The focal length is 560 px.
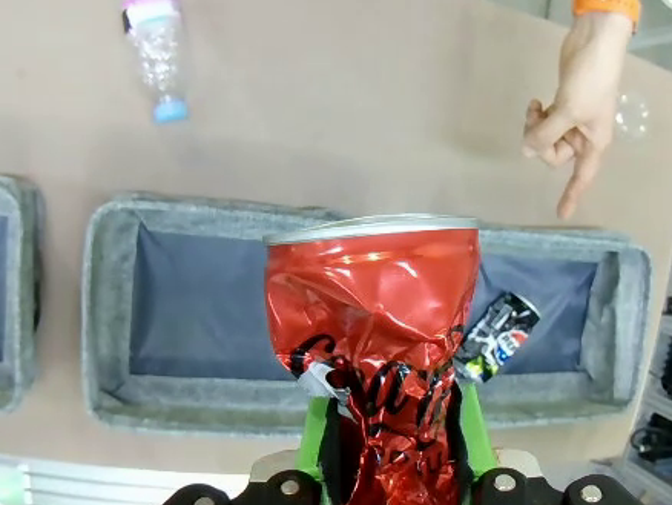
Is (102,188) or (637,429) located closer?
(102,188)

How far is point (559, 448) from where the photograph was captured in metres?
0.734

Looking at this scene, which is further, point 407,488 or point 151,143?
point 151,143

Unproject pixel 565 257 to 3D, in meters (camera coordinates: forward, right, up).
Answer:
(0.670, 0.292, -0.004)

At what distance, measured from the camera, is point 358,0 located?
22.71 inches

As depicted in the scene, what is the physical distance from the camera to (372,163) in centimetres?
60.7

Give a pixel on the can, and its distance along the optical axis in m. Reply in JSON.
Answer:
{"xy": [381, 346], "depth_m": 0.123}

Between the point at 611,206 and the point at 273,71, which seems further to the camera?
the point at 611,206

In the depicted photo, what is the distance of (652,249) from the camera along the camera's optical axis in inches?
28.70

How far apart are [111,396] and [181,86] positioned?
332mm

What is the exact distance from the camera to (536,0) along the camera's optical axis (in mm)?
1599

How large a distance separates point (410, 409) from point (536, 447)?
69.2 centimetres

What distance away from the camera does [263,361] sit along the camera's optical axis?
604 millimetres

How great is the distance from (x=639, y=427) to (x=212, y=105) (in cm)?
181.5

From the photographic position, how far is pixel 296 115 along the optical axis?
0.580 m

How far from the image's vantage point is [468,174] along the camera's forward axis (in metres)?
0.636

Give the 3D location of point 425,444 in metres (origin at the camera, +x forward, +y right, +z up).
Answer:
(0.133, 0.022, -0.048)

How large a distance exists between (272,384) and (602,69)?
468mm
